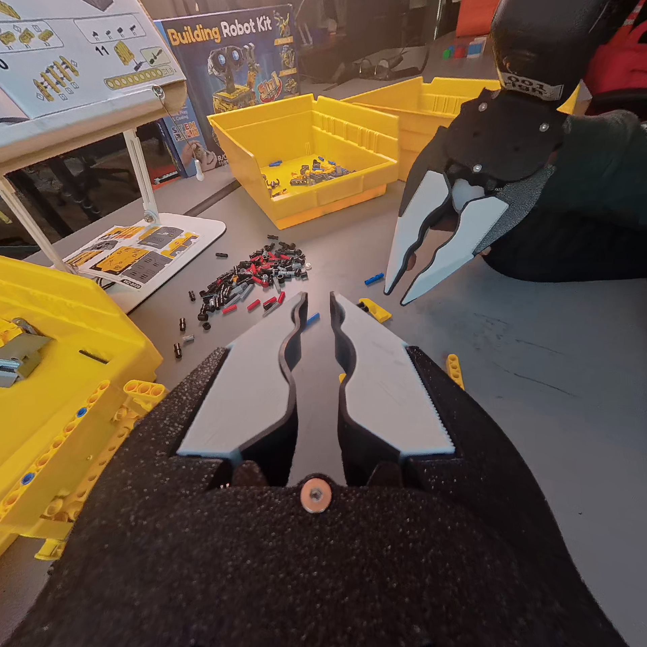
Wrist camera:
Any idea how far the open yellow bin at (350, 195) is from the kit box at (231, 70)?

Roughly 394 mm.

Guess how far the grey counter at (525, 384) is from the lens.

208 mm, roughly.

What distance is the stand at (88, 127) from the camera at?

About 256 mm from the camera.

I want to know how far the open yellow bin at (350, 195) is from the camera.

Estimated at 392 mm.

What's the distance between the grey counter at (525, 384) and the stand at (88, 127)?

They're about 445 mm apart.

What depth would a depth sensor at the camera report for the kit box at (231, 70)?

I'd estimate 522 mm.

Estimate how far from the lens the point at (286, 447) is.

Around 75 mm.

